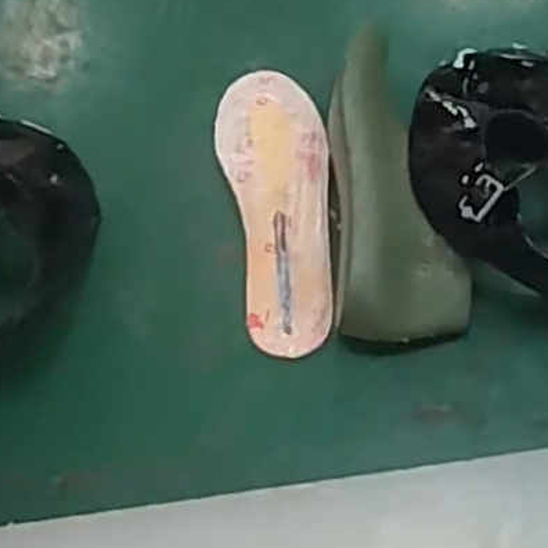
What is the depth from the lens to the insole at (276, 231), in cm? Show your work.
Opposite edges: (258, 71), (307, 355)
True size across the line of sight ≈ 17.3 cm
Size in the image = √((307 - 258)² + (355 - 71)²) = 288 px
Focal length ≈ 890 px
Distance = focal length · true size / size in the image = 890 · 17.3 / 288 = 53.5 cm
